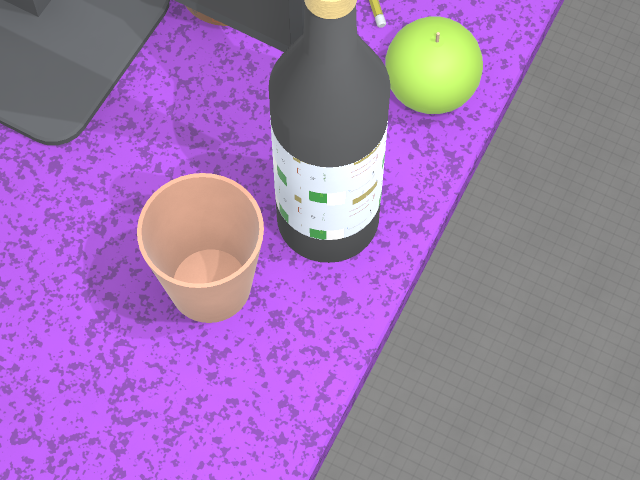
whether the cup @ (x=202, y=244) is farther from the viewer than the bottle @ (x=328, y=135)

Yes

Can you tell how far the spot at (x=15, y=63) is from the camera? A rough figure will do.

110 centimetres

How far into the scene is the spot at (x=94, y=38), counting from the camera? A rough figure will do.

111 centimetres

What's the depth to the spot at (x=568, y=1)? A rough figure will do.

224 centimetres

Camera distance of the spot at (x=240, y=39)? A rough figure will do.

113 centimetres

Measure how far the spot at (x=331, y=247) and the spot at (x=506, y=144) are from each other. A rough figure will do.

116 centimetres

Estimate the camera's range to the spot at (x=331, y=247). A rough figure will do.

102 centimetres

